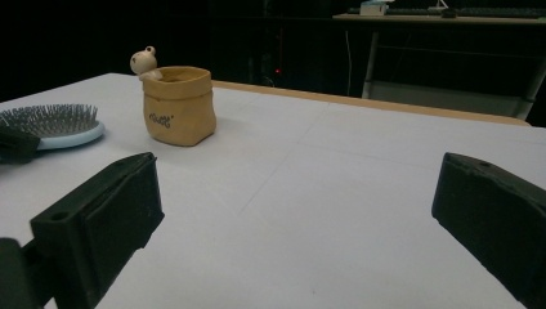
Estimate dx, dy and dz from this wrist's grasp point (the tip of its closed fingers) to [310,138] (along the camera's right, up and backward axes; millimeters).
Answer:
(38, 26, -230)

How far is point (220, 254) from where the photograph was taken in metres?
0.191

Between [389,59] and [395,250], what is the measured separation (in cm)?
164.5

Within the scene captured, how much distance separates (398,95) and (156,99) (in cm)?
160.1

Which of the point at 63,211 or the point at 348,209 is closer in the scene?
the point at 63,211

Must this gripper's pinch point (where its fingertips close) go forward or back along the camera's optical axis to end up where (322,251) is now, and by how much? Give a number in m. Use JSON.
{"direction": "forward", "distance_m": 0.079}

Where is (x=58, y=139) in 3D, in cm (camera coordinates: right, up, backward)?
(-24.1, 1.7, -31.3)

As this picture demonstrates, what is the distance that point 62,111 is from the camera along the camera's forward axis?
1.197ft

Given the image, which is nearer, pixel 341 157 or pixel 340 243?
pixel 340 243

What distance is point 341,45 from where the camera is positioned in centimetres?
163.4

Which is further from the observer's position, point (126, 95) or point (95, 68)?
point (95, 68)

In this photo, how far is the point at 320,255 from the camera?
0.189 meters

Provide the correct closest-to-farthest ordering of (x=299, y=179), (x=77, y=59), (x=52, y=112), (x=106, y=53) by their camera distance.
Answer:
(x=299, y=179) → (x=52, y=112) → (x=77, y=59) → (x=106, y=53)

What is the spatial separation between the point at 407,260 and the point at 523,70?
66.58 inches

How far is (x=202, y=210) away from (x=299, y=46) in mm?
1674

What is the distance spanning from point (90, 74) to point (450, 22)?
4.840 feet

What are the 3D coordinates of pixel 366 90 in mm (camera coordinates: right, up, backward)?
(552, 374, -1641)

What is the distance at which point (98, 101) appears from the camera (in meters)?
0.472

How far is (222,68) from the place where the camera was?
1540 mm

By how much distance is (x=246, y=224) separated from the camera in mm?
215

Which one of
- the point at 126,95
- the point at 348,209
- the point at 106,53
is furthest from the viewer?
the point at 106,53

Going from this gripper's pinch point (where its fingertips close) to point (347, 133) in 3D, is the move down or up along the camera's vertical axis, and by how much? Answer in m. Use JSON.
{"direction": "up", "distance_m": 0.033}

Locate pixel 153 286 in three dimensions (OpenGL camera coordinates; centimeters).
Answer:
(-7.2, -8.1, -17.0)

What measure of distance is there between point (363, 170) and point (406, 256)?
10.6 cm

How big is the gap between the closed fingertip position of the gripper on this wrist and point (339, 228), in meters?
0.118

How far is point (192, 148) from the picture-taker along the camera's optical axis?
0.322 metres

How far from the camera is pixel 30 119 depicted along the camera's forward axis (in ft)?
1.137
